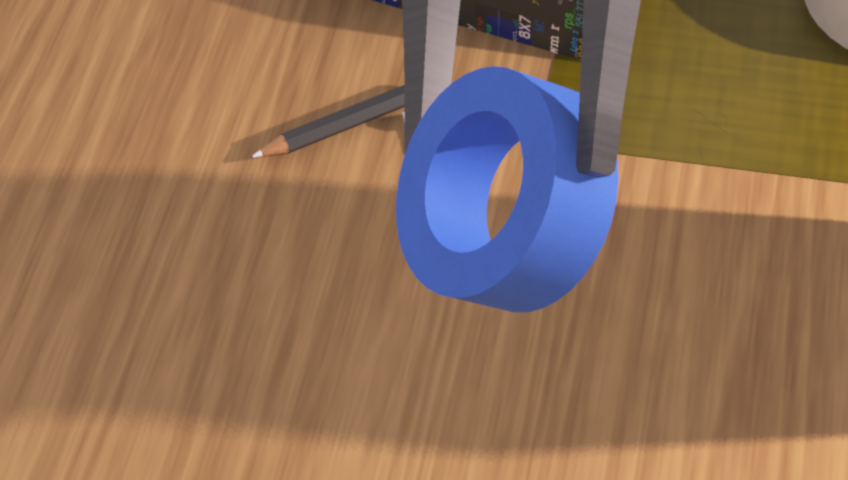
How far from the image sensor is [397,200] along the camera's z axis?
46.9cm

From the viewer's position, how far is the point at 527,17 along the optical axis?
3.115 feet

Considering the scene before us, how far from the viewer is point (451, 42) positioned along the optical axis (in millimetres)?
486

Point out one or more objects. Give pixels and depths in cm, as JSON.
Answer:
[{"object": "pencil", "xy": [335, 123], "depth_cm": 91.7}]

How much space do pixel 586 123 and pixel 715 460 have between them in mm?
389

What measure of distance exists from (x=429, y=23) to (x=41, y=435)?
384mm

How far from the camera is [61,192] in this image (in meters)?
0.902

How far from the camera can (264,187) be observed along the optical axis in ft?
2.960

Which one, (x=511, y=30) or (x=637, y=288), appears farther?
(x=511, y=30)

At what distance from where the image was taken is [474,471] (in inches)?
31.36

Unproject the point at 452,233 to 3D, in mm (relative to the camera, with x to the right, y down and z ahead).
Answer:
(6, -1, 463)

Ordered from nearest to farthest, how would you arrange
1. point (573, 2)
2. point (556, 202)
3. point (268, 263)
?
point (556, 202)
point (268, 263)
point (573, 2)

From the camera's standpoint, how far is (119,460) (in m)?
0.802

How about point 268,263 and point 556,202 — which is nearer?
point 556,202

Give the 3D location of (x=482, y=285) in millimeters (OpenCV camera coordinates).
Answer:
(13, 10, 441)

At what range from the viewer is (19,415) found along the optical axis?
81.8 cm

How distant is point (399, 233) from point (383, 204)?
16.86 inches

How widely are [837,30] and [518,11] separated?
149mm
